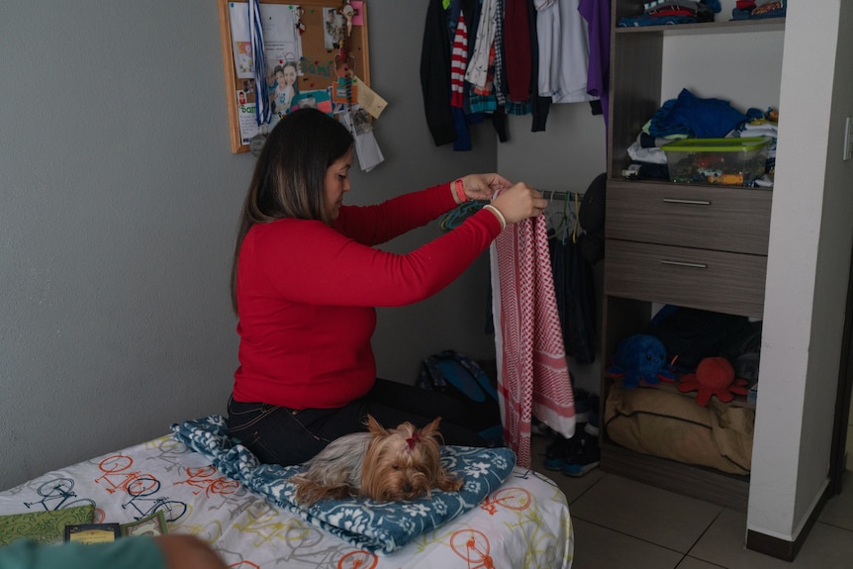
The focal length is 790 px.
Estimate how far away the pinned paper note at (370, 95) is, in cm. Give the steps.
Edges: (353, 79), (386, 106)
True size across the view ≈ 16.5 cm
Apparent size = √((386 − 353)² + (106 − 79)²) = 43 px
Depth = focal length × true size ÷ apparent size = 790 × 16.5 ÷ 43 = 303.1 cm
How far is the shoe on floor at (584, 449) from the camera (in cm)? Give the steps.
Edges: (593, 414), (576, 477)
True size across the view ≈ 25.3 cm
Apparent size = √((593 − 576)² + (477 − 414)²) = 65 px
Depth = focal length × true size ÷ apparent size = 790 × 25.3 ÷ 65 = 307.5 cm
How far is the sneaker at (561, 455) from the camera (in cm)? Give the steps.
Edges: (563, 437), (550, 470)
True size across the view ≈ 13.8 cm
Apparent size = √((563 − 550)² + (470 − 437)²) = 35 px
Depth = focal length × true size ÷ apparent size = 790 × 13.8 ÷ 35 = 311.5 cm
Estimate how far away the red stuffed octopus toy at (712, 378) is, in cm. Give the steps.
Edges: (677, 384), (747, 384)
True size across the view ≈ 24.0 cm
Apparent size = 747 − 677 = 70 px
Depth = focal length × true size ÷ apparent size = 790 × 24.0 ÷ 70 = 270.9 cm
